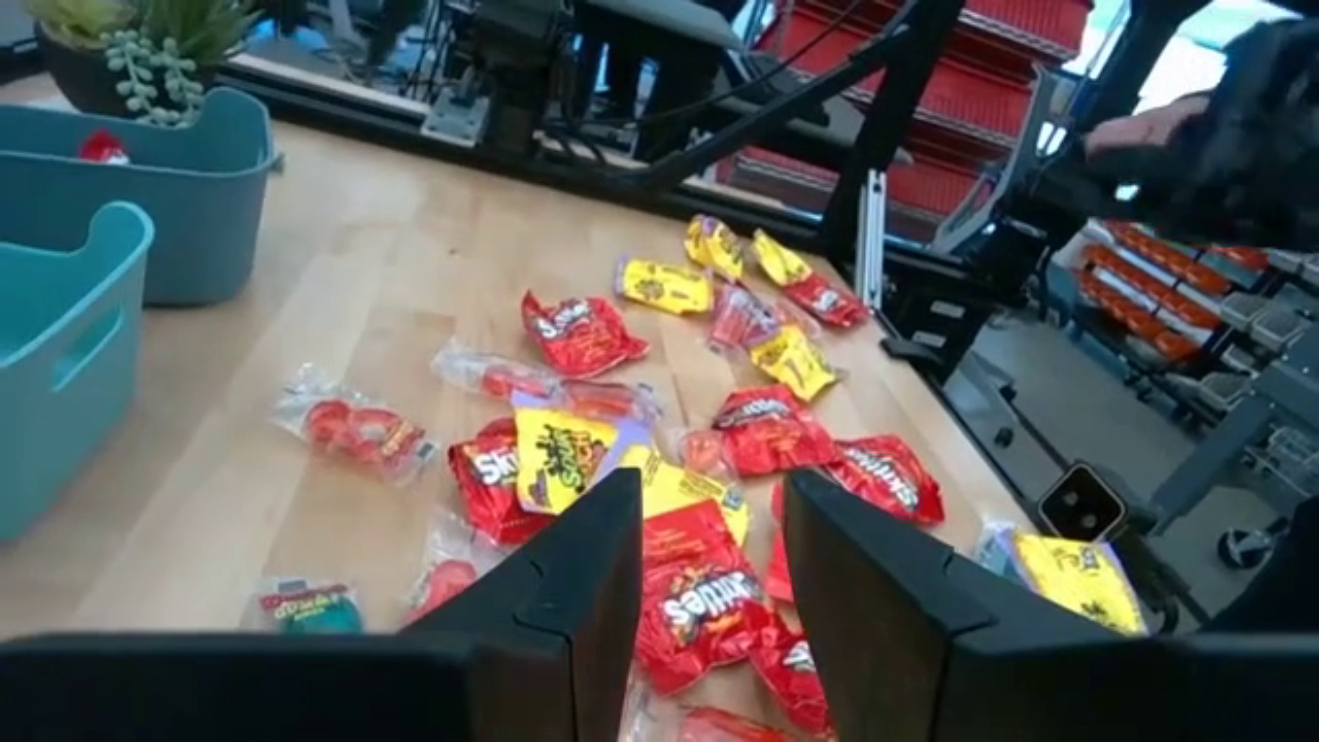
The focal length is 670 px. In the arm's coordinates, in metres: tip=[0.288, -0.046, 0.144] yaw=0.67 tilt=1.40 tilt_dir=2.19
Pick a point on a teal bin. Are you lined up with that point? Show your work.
Teal bin: pixel (52, 287)
Spot straight below the gripper: below the image
Offset right in the image ≈ -0.239 m
Offset up in the image ≈ 0.164 m
Image right, in the arm's axes = (cos(yaw), sin(yaw)) = (cos(0.67), sin(0.67)) = (0.784, 0.621)
Image up, in the arm's axes = (-sin(yaw), cos(yaw)) = (-0.621, 0.784)
Move = offset right · image right + offset up · image up = -0.239 · (0.784, 0.621) + 0.164 · (-0.621, 0.784) = (-0.289, -0.020) m
New position = tip + move = (0.288, -0.046) + (-0.289, -0.020) = (-0.001, -0.066) m
Length of the move = √((-0.289)² + (-0.020)²) = 0.290 m
Lined up (within 0.02 m)? 0.290 ≥ 0.02, so no
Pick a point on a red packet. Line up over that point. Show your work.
Red packet: pixel (580, 330)
Spot straight below the gripper: below the image
Offset right in the image ≈ -0.030 m
Offset up in the image ≈ 0.300 m
Image right, in the arm's axes = (cos(yaw), sin(yaw)) = (cos(0.67), sin(0.67)) = (0.784, 0.621)
Image up, in the arm's axes = (-sin(yaw), cos(yaw)) = (-0.621, 0.784)
Move = offset right · image right + offset up · image up = -0.030 · (0.784, 0.621) + 0.300 · (-0.621, 0.784) = (-0.210, 0.217) m
New position = tip + move = (0.288, -0.046) + (-0.210, 0.217) = (0.078, 0.171) m
Length of the move = √((-0.210)² + 0.217²) = 0.302 m
Lined up already (within 0.02 m)? 0.302 ≥ 0.02, so no
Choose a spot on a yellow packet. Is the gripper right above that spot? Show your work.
Yellow packet: pixel (670, 287)
Spot straight below the gripper: below the image
Offset right in the image ≈ 0.031 m
Offset up in the image ≈ 0.412 m
Image right, in the arm's axes = (cos(yaw), sin(yaw)) = (cos(0.67), sin(0.67)) = (0.784, 0.621)
Image up, in the arm's axes = (-sin(yaw), cos(yaw)) = (-0.621, 0.784)
Move = offset right · image right + offset up · image up = 0.031 · (0.784, 0.621) + 0.412 · (-0.621, 0.784) = (-0.232, 0.342) m
New position = tip + move = (0.288, -0.046) + (-0.232, 0.342) = (0.056, 0.296) m
Length of the move = √((-0.232)² + 0.342²) = 0.413 m
Lined up (within 0.02 m)? 0.413 ≥ 0.02, so no
